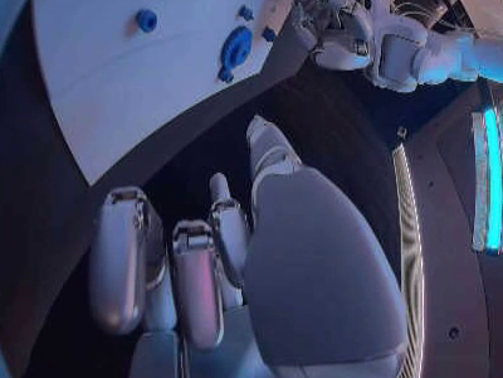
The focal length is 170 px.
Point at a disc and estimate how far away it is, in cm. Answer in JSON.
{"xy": [237, 45], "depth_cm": 20.6}
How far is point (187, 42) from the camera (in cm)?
14.1
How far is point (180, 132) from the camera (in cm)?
27.1
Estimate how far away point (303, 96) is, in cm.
141.6
